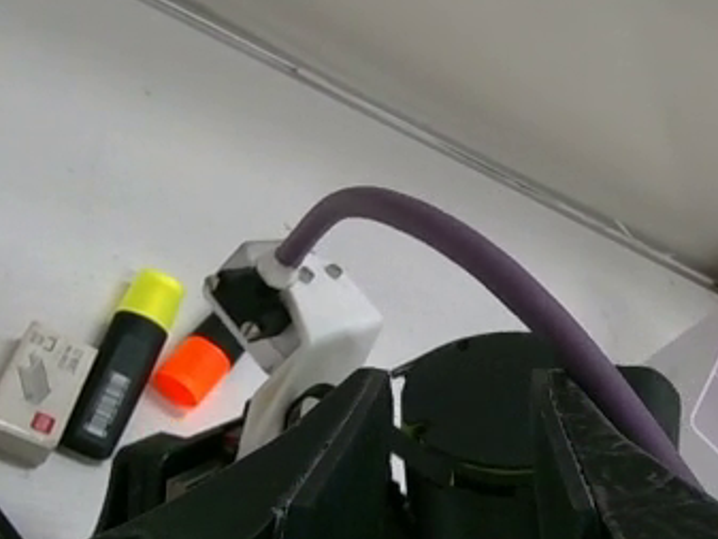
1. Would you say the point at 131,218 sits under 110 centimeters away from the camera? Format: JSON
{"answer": true}
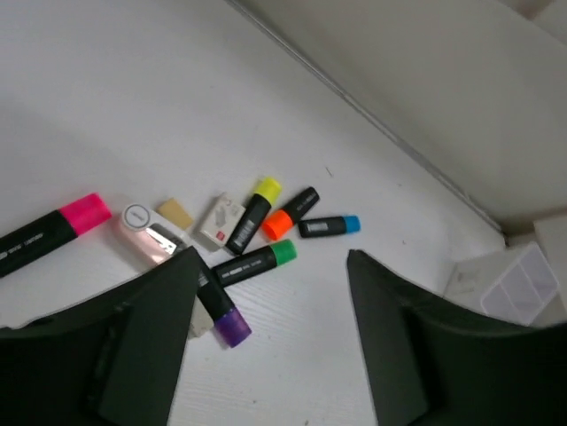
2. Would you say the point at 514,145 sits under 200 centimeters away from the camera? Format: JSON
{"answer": true}
